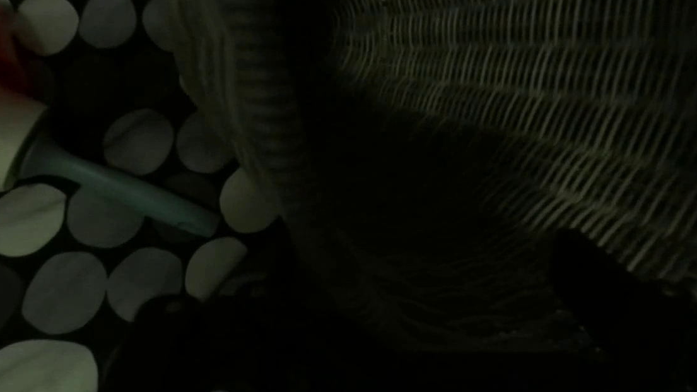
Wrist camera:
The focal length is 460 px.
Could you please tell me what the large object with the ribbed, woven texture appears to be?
A woven basket

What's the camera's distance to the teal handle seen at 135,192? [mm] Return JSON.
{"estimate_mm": 320}

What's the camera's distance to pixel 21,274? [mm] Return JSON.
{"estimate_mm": 310}

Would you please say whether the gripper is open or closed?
The gripper appears to be open, though the photo is very dark.

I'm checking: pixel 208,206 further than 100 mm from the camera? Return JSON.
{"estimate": true}

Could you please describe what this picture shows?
A dark close-up shows a woven, basket-like object beside an item with a blue-green handle, lying on a dark surface patterned with pale circles.

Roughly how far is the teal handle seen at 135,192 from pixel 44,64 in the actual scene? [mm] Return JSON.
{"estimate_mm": 107}

